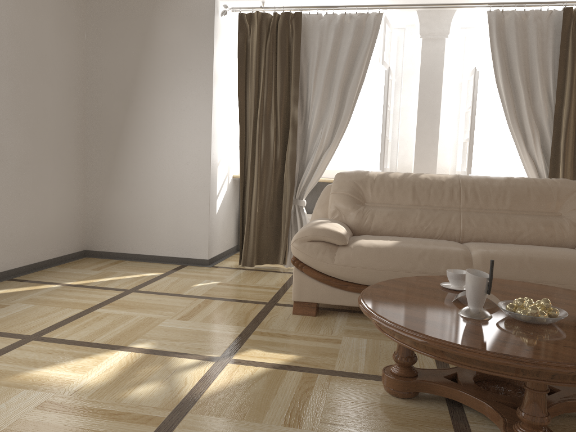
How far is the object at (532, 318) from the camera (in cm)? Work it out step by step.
Endpoints: (497, 304), (568, 315)
Real size ≈ 25.6 cm
Size in the image = √((568 - 497)² + (315 - 304)²) = 72 px
Focal length ≈ 500 px
Depth = focal length × real size / size in the image = 500 × 25.6 / 72 = 177.8 cm
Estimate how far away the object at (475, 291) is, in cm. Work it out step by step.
Endpoints: (482, 271), (474, 319)
Real size ≈ 17.7 cm
Size in the image = √((482 - 474)² + (319 - 271)²) = 49 px
Depth = focal length × real size / size in the image = 500 × 17.7 / 49 = 180.6 cm
